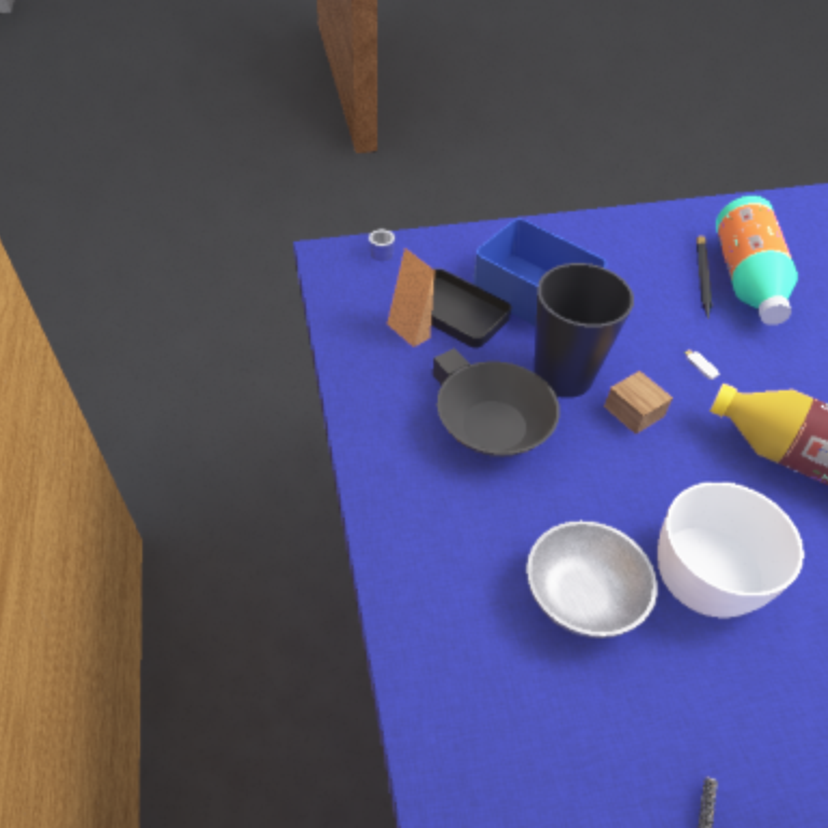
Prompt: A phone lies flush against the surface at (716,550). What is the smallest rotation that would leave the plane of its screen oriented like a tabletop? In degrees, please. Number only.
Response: 0

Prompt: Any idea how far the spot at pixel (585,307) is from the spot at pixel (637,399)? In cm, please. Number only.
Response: 11

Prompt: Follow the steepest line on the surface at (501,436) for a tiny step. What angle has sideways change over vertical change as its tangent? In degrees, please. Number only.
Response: 89

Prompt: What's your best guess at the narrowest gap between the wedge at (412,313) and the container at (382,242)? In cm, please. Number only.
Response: 10

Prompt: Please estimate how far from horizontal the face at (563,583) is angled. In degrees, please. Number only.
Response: 2

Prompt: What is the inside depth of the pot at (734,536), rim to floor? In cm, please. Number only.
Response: 6

